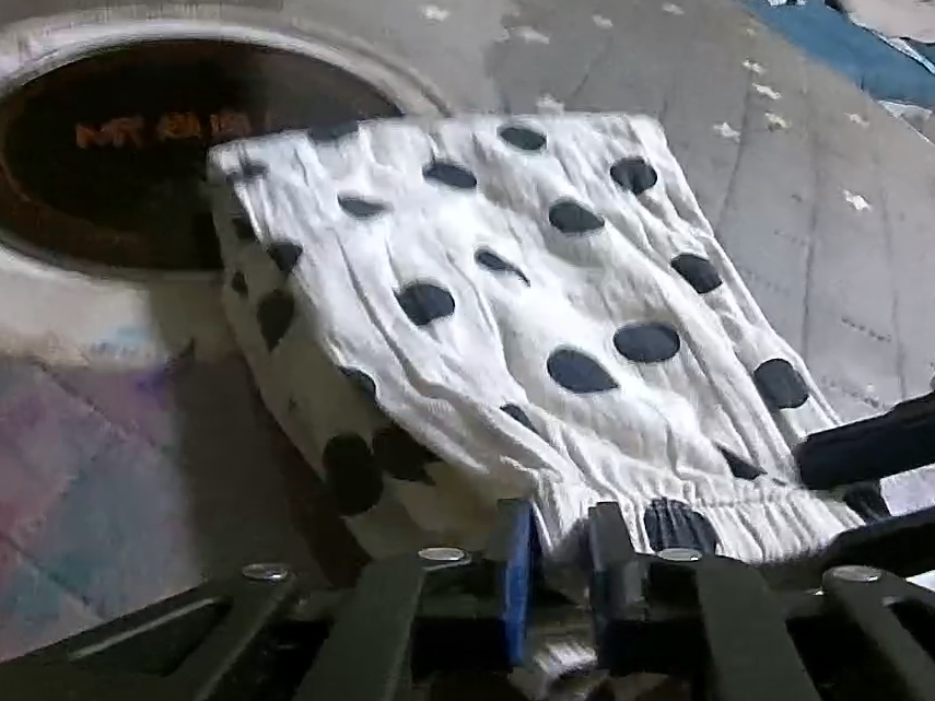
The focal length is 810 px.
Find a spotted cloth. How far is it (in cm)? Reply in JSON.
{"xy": [472, 311], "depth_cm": 24.3}
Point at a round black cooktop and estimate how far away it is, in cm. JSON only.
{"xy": [78, 167], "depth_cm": 30.7}
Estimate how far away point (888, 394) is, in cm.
34.1
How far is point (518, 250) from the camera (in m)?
0.286
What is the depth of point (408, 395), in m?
0.195
